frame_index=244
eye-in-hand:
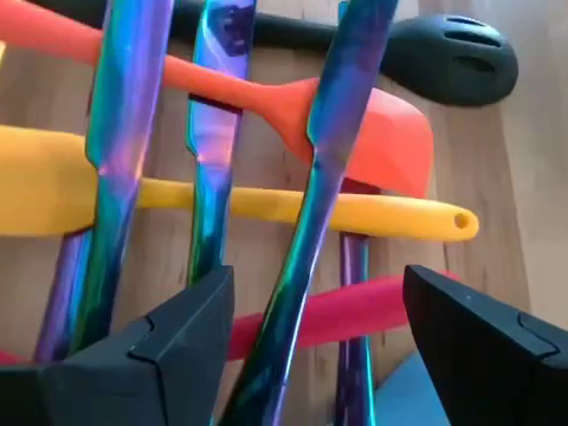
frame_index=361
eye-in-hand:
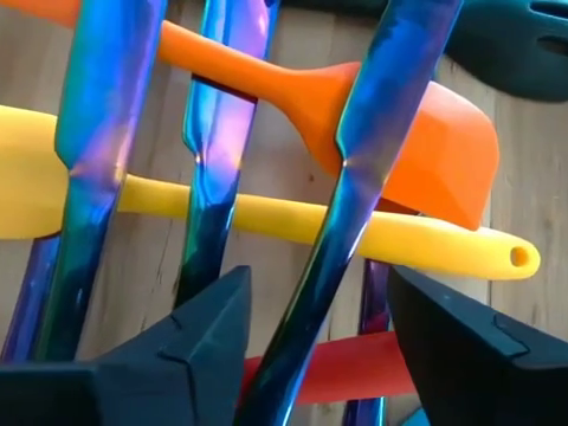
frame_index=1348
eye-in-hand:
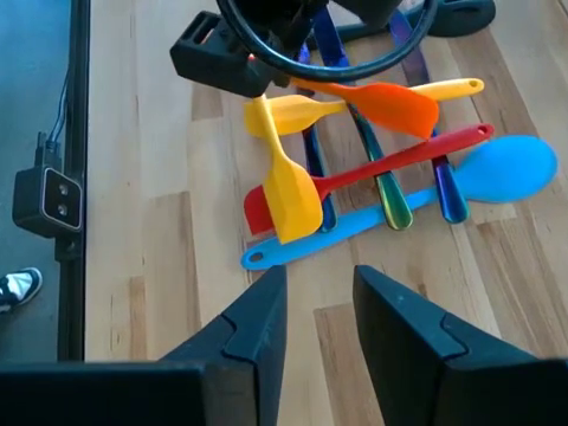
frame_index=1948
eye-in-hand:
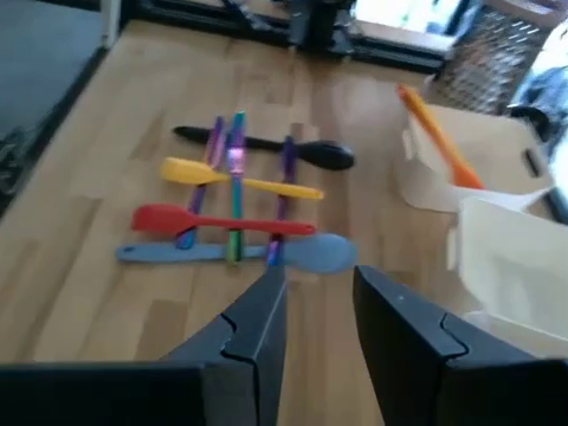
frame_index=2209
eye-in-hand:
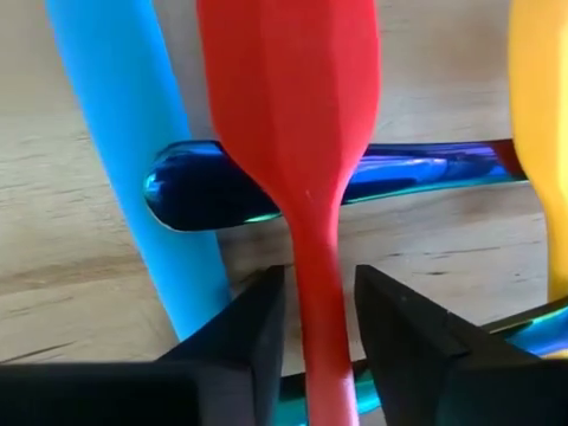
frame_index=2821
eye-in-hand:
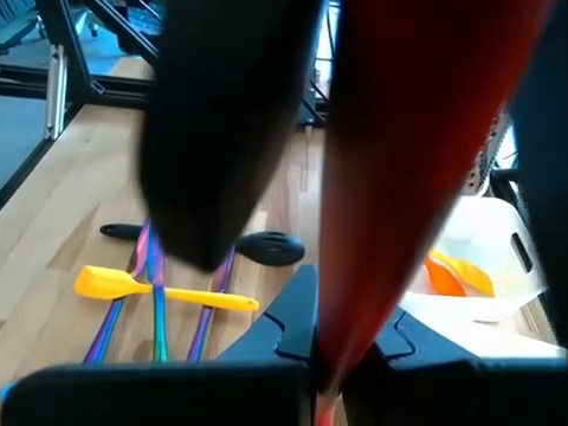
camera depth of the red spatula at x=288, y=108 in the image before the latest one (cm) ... 8.0
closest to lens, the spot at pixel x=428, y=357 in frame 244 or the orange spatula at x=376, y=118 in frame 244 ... spot at pixel x=428, y=357 in frame 244
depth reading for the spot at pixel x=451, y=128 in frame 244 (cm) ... 19.9
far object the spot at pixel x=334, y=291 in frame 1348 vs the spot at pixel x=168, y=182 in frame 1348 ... spot at pixel x=168, y=182 in frame 1348
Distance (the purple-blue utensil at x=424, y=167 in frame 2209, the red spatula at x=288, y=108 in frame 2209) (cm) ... 4.3
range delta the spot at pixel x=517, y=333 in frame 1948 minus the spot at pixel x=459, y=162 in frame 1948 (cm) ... -15.2
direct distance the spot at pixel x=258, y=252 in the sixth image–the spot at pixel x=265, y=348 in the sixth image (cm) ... 43.6
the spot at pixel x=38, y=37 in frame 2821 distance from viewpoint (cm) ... 283.6
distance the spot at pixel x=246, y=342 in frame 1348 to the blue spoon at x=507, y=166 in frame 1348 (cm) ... 32.0
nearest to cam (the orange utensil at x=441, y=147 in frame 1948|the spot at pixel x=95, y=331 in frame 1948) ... spot at pixel x=95, y=331 in frame 1948
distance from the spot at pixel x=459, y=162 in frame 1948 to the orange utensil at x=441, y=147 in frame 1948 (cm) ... 3.7
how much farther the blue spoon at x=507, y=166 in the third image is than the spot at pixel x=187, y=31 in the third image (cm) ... 10.4
